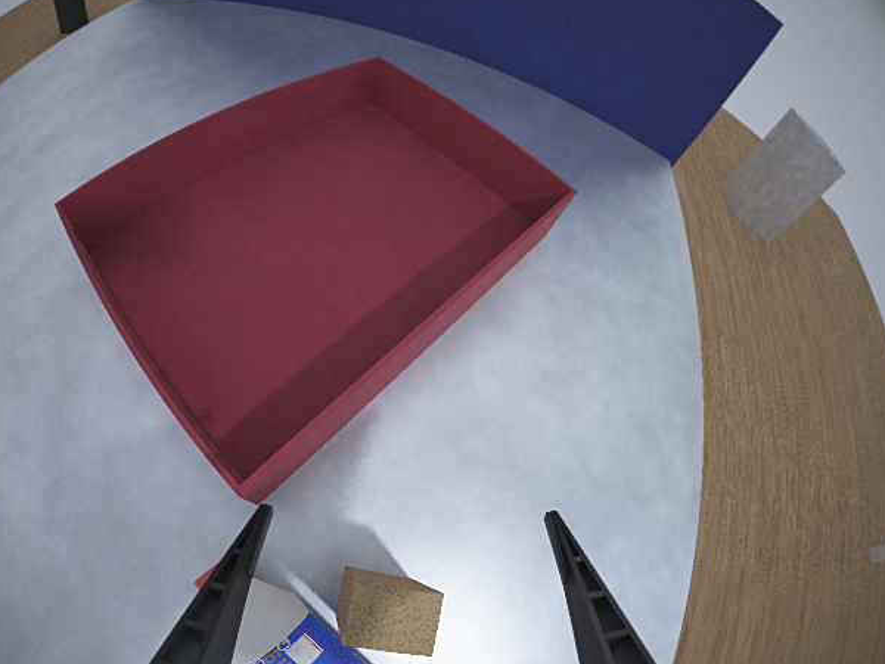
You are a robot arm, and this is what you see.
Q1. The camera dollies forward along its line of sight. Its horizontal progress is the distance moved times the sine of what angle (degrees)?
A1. 32

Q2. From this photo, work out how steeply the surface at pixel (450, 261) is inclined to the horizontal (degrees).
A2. 0

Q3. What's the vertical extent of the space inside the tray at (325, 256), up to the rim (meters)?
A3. 0.063

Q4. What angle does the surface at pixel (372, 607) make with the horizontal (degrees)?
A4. 0

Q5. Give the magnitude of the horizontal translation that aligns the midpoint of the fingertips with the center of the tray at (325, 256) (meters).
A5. 0.230

